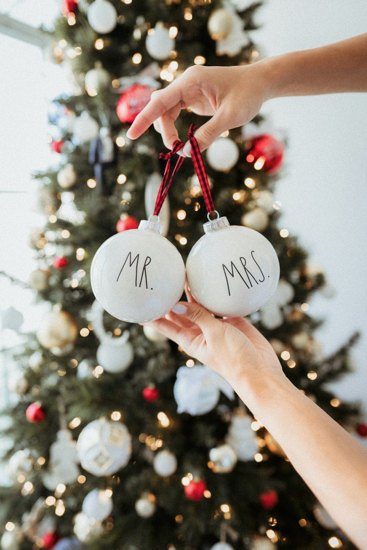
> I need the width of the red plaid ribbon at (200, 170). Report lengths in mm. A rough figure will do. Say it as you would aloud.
ten millimetres
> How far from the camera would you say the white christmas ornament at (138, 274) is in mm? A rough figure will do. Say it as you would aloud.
three hundred ninety-eight millimetres
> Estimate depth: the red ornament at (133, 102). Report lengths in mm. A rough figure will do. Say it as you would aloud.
six hundred ninety-one millimetres
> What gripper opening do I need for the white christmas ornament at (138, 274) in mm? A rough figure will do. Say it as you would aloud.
ninety-eight millimetres
